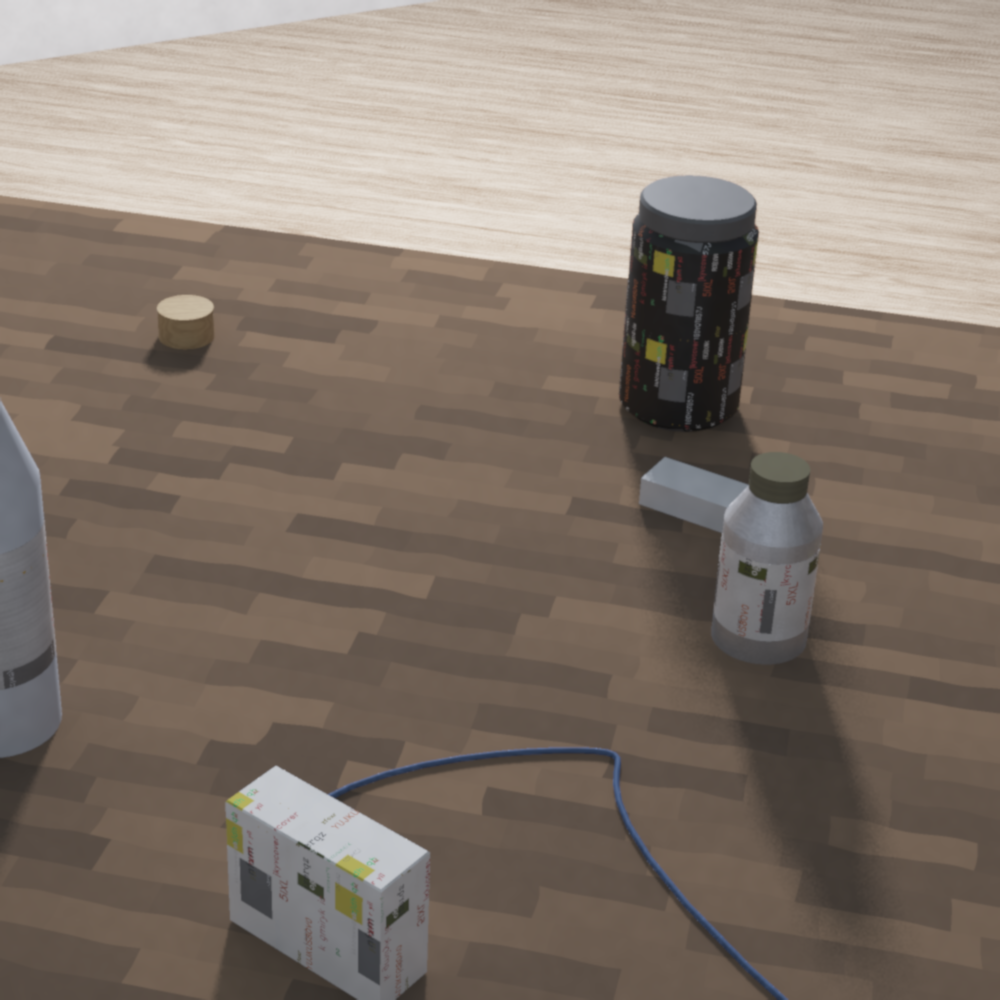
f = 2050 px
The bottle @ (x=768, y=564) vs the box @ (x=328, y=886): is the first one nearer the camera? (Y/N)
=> N
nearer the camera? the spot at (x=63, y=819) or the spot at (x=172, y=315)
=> The spot at (x=63, y=819) is closer.
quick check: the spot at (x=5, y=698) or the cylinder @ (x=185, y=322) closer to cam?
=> The spot at (x=5, y=698), I think.
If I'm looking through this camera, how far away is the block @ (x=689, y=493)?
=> Approximately 118.4 cm.
